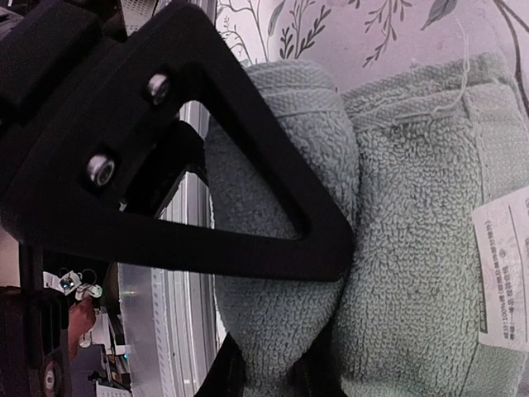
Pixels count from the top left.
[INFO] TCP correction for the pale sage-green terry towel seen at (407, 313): Right 1.6 inches; up 1.0 inches.
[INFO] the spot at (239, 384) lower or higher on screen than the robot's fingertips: Lower.
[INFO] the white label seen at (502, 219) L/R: Right.
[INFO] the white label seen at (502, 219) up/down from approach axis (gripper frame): Up 2.3 inches.
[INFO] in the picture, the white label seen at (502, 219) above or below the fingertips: Above.
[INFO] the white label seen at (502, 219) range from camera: 2.2 inches.
